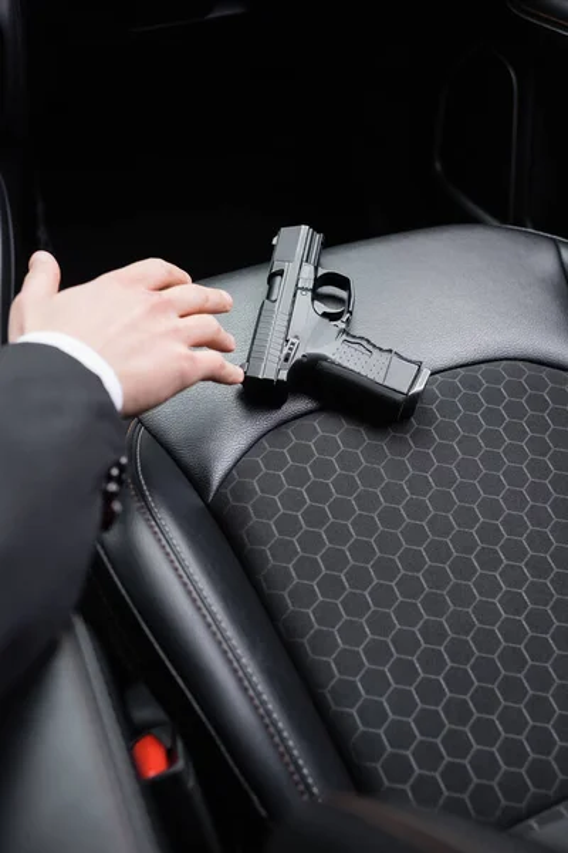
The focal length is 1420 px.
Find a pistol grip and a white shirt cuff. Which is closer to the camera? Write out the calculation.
Pistol grip: pixel (374, 373), depth ≈ 124.2 cm
White shirt cuff: pixel (81, 357), depth ≈ 106.2 cm
Depths: 106.2 < 124.2
Closer: white shirt cuff
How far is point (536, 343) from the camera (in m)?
1.330
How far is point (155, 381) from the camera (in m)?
1.103
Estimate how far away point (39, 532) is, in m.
0.959
